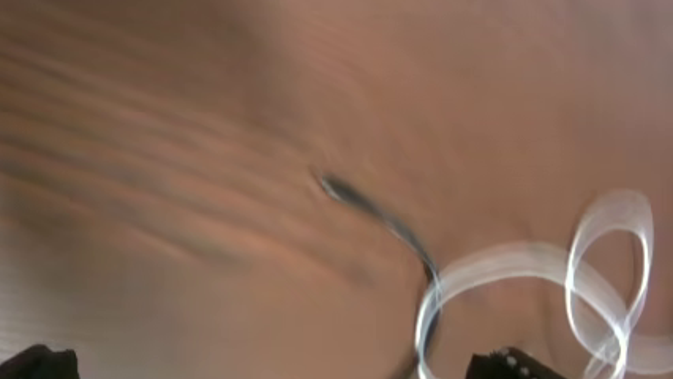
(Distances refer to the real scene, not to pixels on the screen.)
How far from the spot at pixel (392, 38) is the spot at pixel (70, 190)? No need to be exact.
about 19 centimetres

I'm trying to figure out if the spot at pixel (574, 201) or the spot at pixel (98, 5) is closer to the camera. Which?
the spot at pixel (98, 5)

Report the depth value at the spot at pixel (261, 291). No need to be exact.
about 26 centimetres

